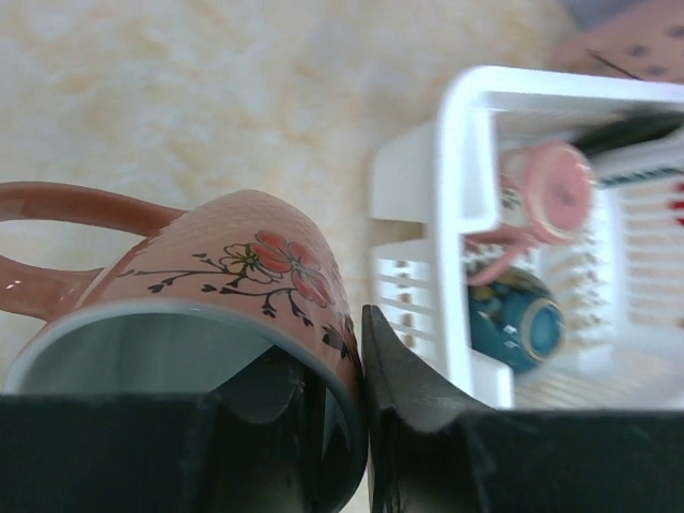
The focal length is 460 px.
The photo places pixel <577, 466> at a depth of 3.1cm.
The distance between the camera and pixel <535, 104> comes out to 36.2cm.
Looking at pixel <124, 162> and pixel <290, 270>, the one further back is pixel <124, 162>.
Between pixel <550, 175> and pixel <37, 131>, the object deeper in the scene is pixel <550, 175>.
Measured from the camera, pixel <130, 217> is 15.7cm away.
